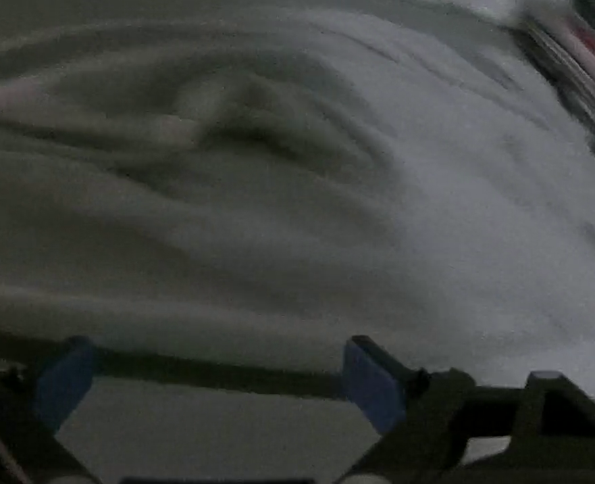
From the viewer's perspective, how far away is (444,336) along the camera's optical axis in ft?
0.753

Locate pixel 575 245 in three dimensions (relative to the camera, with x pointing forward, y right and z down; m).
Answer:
(0.304, 0.190, 0.005)

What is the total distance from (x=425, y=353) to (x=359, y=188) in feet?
0.331

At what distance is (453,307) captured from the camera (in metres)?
0.243

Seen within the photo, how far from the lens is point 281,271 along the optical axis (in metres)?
0.229

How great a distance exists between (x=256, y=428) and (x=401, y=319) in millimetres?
87

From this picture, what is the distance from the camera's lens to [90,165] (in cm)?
23.5

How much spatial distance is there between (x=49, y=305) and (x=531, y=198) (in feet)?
0.984

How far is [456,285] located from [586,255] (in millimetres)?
124

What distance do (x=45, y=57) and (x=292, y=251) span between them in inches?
7.96

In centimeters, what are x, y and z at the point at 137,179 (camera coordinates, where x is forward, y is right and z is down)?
(23.9, -7.9, -3.1)

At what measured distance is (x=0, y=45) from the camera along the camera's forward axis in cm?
26.3

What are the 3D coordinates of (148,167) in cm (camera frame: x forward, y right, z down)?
(24.5, -7.6, -3.8)

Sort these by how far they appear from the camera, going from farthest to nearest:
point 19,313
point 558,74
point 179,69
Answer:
point 558,74 → point 179,69 → point 19,313

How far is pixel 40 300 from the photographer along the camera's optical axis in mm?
183

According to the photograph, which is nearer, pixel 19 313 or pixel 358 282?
pixel 19 313

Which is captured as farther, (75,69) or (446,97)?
(446,97)

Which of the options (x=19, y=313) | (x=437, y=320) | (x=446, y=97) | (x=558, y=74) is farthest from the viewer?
(x=558, y=74)

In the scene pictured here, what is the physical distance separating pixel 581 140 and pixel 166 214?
0.371 m

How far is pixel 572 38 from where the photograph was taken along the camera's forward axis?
0.449 m

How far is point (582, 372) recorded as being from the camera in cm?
23.4

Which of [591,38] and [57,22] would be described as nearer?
[57,22]

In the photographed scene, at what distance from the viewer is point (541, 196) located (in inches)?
12.80
